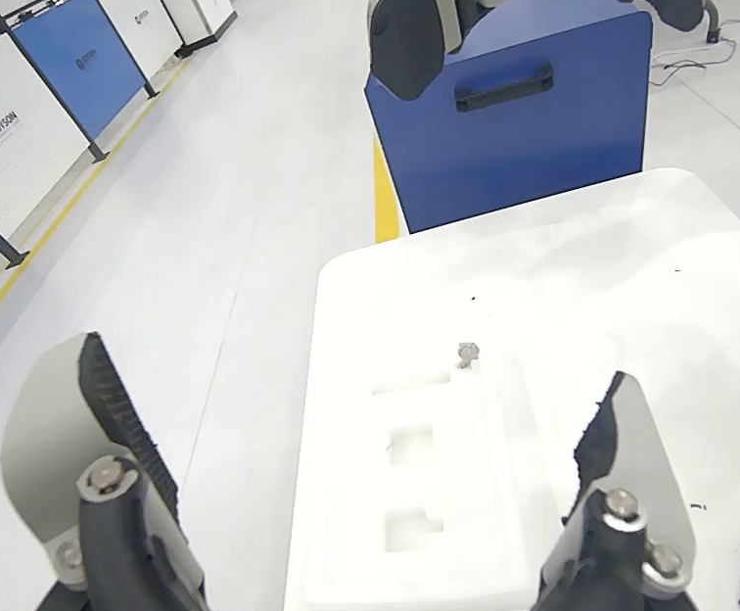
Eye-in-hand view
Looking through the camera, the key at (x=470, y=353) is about 1.8 feet away.
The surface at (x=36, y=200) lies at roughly 11.3 feet from the camera.
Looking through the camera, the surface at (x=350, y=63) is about 11.7 feet away.
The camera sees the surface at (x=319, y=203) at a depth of 7.5 feet.
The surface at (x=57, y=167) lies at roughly 12.1 feet from the camera.
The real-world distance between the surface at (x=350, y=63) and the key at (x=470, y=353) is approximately 11.7 feet.
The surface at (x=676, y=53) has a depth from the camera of 7.5 feet.
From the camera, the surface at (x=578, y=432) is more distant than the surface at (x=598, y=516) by 1.3 feet.
